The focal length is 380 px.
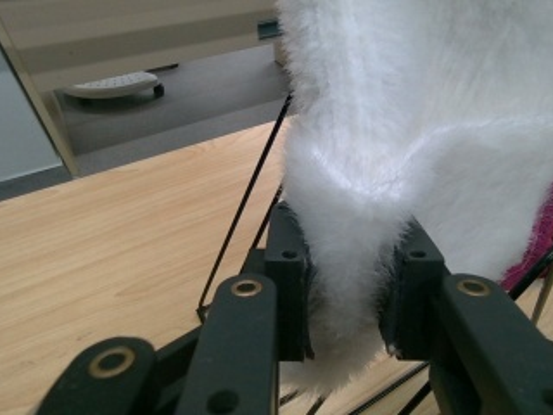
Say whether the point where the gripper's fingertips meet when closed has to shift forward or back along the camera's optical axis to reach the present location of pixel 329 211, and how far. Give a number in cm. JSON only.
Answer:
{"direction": "back", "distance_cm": 2.9}

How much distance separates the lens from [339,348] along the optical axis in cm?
9.8

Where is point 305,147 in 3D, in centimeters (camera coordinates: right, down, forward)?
(0.7, -1.4, 8.6)

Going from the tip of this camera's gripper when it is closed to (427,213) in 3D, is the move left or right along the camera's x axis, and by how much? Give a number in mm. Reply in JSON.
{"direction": "right", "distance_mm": 27}

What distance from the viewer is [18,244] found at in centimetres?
36.7

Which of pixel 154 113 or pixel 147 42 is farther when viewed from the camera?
pixel 154 113

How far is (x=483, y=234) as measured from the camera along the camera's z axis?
12.9cm

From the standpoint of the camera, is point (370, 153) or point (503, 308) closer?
point (503, 308)

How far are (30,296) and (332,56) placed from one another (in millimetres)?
342

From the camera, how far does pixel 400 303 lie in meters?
0.078

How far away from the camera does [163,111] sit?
1.754 meters

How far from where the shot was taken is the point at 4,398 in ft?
0.866

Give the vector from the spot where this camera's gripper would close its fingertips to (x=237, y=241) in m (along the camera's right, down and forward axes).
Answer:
(-0.052, 0.025, 0.247)

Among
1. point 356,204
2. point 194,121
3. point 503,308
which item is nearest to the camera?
point 503,308

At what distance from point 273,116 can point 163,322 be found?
148.8 centimetres

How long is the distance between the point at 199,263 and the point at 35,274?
0.470 ft

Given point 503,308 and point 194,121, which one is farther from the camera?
point 194,121

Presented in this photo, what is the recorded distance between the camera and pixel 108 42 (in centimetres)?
123.5

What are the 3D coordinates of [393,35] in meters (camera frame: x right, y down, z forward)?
(0.027, -0.040, 0.085)

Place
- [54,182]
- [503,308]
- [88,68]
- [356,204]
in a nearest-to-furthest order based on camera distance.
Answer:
[503,308] < [356,204] < [88,68] < [54,182]

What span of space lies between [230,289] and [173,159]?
41.3 centimetres

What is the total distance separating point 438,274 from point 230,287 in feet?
0.137

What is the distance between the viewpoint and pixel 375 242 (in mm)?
84

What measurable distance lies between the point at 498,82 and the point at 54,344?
328 millimetres

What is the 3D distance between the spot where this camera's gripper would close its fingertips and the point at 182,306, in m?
0.231

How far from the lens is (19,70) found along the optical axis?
1.146 m

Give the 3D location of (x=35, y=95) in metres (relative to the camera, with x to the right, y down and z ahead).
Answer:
(-0.749, -0.348, 1.205)
